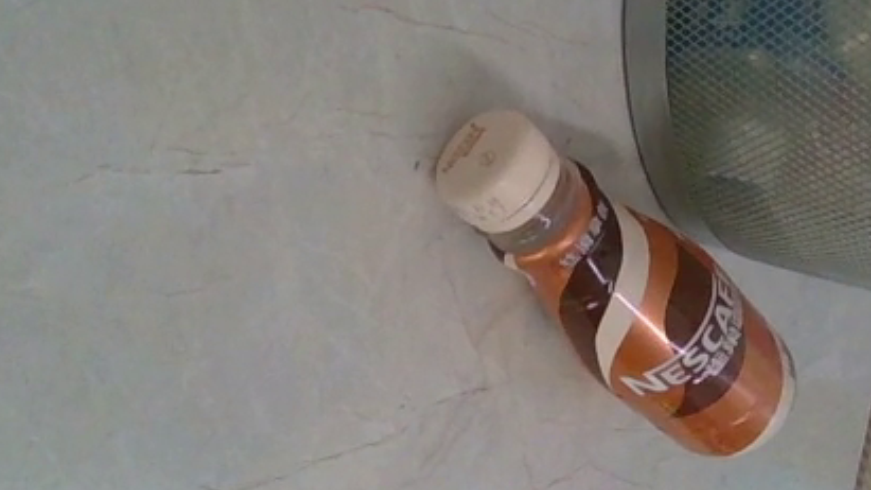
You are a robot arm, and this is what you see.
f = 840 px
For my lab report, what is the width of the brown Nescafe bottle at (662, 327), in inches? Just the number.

1.8

